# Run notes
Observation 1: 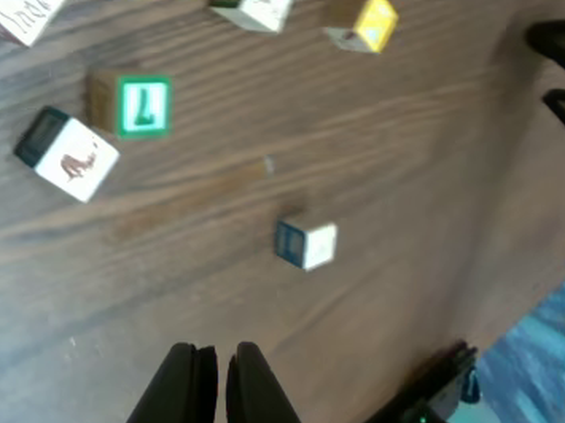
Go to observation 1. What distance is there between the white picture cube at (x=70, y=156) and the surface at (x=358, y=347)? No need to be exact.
39 cm
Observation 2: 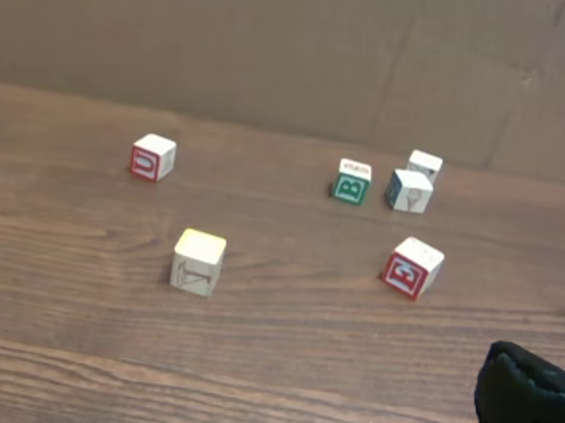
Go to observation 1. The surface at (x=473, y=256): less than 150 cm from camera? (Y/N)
Y
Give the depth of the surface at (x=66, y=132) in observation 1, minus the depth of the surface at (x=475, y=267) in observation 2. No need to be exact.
-25 cm
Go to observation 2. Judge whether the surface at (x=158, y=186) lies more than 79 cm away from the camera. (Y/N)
N
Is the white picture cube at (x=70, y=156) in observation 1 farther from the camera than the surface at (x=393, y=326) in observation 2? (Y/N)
N
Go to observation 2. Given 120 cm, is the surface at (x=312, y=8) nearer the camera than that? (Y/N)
Y
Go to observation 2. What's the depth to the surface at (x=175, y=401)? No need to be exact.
28 cm
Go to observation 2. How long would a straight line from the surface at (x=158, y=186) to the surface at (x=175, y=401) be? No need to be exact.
23 cm
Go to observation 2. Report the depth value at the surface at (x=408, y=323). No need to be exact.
39 cm
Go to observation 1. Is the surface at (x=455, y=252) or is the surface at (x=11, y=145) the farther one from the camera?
the surface at (x=455, y=252)
